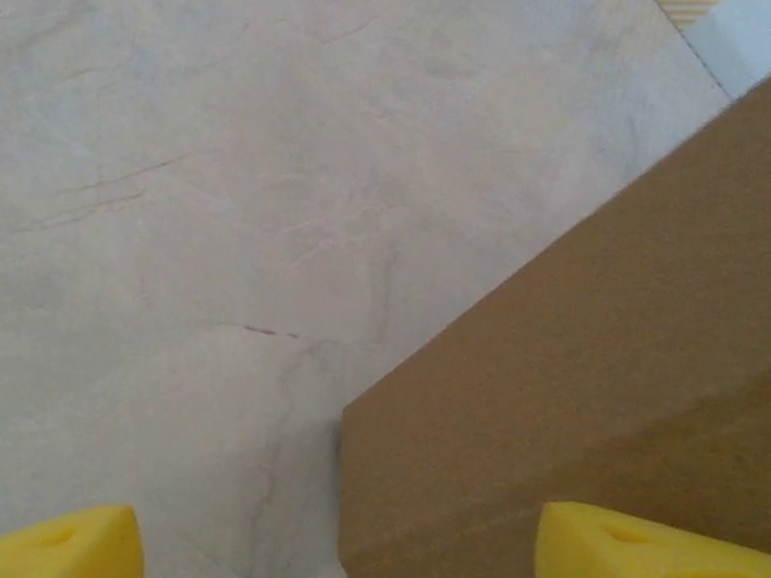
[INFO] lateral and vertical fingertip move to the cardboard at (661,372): 4.1 cm right; 2.8 cm up
